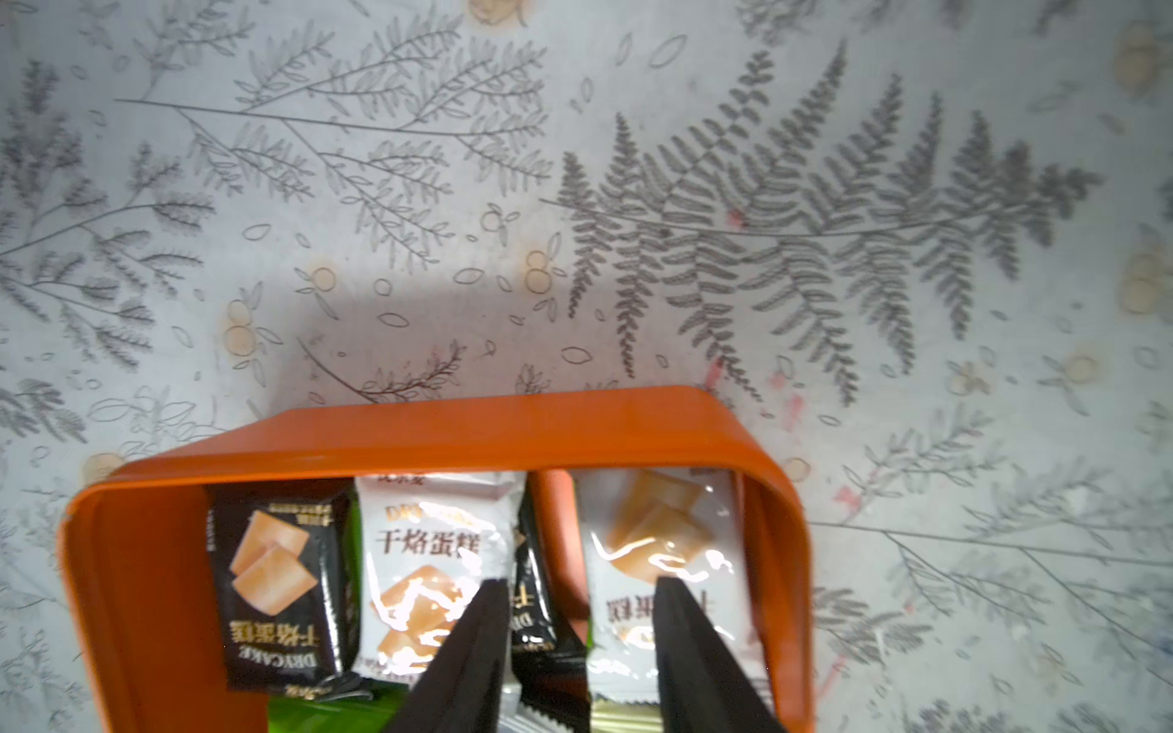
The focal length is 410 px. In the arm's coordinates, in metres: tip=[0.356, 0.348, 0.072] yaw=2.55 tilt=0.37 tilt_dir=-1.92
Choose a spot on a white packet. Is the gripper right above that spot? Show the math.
White packet: at (437, 520)
Where the gripper would land: (589, 553)
Error right in the image ≈ -0.044 m
Error up in the image ≈ 0.006 m
Image right, in the arm's axes = (cos(yaw), sin(yaw)) = (cos(2.55), sin(2.55)) = (-0.830, 0.558)
Image up, in the arm's axes = (-sin(yaw), cos(yaw)) = (-0.558, -0.830)
Move = error right · image right + error up · image up = -0.044 · (-0.830, 0.558) + 0.006 · (-0.558, -0.830) = (0.033, -0.030) m
New position = tip + move = (0.356, 0.348) + (0.033, -0.030) = (0.389, 0.318) m
Length of the move = √(0.033² + (-0.030)²) = 0.045 m
Lined up (within 0.02 m)? 0.045 ≥ 0.02, so no
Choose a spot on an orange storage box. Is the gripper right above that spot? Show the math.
Orange storage box: at (136, 568)
Where the gripper would land: (589, 553)
Error right in the image ≈ -0.124 m
Error up in the image ≈ -0.004 m
Image right, in the arm's axes = (cos(yaw), sin(yaw)) = (cos(2.55), sin(2.55)) = (-0.830, 0.558)
Image up, in the arm's axes = (-sin(yaw), cos(yaw)) = (-0.558, -0.830)
Move = error right · image right + error up · image up = -0.124 · (-0.830, 0.558) + (-0.004) · (-0.558, -0.830) = (0.105, -0.066) m
New position = tip + move = (0.356, 0.348) + (0.105, -0.066) = (0.461, 0.282) m
Length of the move = √(0.105² + (-0.066)²) = 0.124 m
Lined up (within 0.02 m)? 0.124 ≥ 0.02, so no
